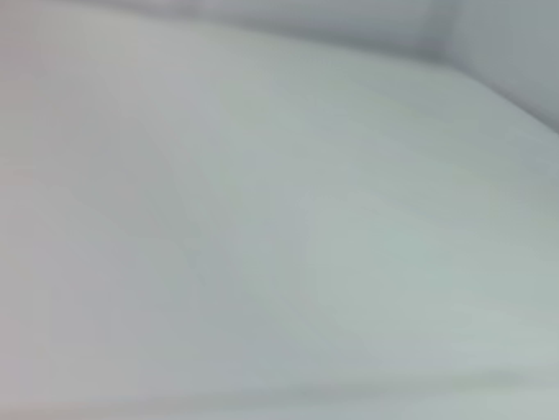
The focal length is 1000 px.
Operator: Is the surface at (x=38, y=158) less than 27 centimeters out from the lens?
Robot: no
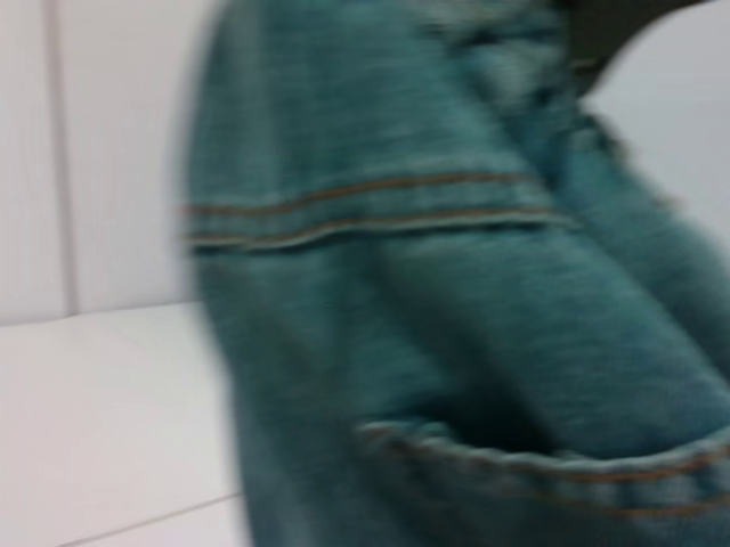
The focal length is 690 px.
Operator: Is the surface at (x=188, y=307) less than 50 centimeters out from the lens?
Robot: no
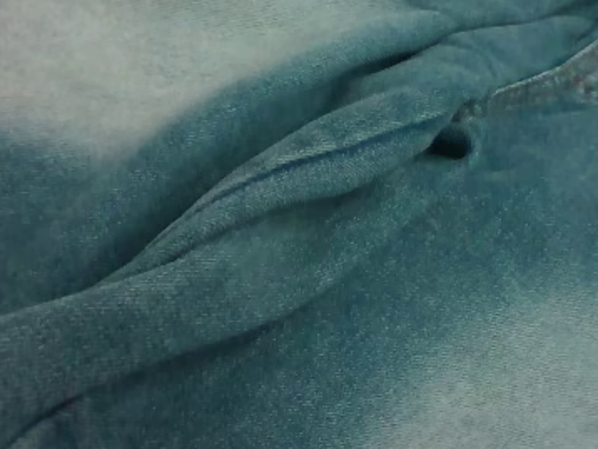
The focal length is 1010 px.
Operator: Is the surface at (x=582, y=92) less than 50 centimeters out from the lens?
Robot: yes
